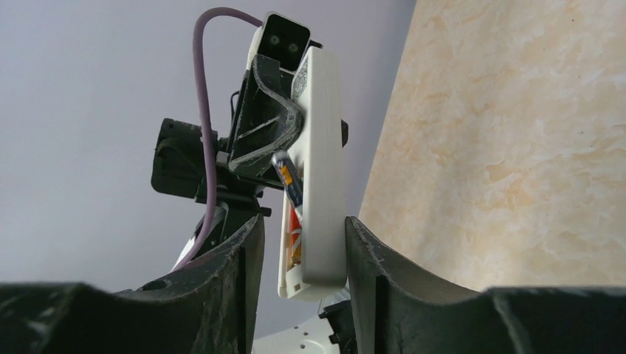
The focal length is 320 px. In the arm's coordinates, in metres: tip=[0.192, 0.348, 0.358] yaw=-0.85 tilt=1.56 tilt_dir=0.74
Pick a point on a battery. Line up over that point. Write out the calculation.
Battery: at (281, 160)
Going straight down, the gripper lands at: (304, 223)
Gap right in the picture ≈ -0.005 m
Gap up in the picture ≈ 0.037 m
Picture right, in the arm's axes = (cos(yaw), sin(yaw)) = (cos(-0.85), sin(-0.85)) = (0.660, -0.751)
Picture up, in the arm's axes = (-sin(yaw), cos(yaw)) = (0.751, 0.660)
Move = gap right · picture right + gap up · picture up = -0.005 · (0.660, -0.751) + 0.037 · (0.751, 0.660) = (0.024, 0.028) m
New position = tip + move = (0.192, 0.348) + (0.024, 0.028) = (0.216, 0.376) m
Length of the move = √(0.024² + 0.028²) = 0.037 m
Lined up to begin with (within 0.02 m)? 0.037 ≥ 0.02, so no
